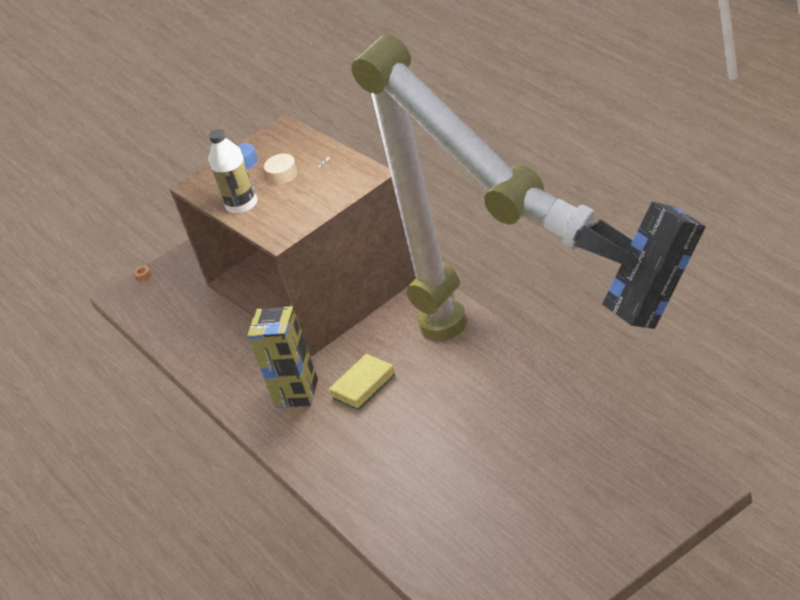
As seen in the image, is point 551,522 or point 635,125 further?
point 635,125

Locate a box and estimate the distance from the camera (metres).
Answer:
[655, 266], 2.787 metres

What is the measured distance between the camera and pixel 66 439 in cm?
453.8

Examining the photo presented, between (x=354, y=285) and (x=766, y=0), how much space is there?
2546 millimetres

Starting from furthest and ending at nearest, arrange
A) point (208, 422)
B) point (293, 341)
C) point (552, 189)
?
point (552, 189) > point (208, 422) > point (293, 341)

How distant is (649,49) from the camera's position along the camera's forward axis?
531.5 centimetres

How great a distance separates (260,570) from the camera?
4.021 meters

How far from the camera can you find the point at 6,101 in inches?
235.69

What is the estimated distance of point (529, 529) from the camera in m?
2.877

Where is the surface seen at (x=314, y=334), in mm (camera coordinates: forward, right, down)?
(3326, -166, 67)

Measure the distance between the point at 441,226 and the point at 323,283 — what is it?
1.614 m

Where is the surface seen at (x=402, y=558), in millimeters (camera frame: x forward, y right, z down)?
(2892, 4, 436)

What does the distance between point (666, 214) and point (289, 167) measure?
2.841 ft

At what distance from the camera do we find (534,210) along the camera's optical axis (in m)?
2.859

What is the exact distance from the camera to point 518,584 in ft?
9.160

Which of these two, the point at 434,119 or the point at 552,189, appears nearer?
the point at 434,119

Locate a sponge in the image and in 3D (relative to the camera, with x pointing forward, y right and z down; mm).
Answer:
(362, 382), at (3212, -70, 154)

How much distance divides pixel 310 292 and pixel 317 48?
2.639 m

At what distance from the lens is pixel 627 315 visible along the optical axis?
281.8cm
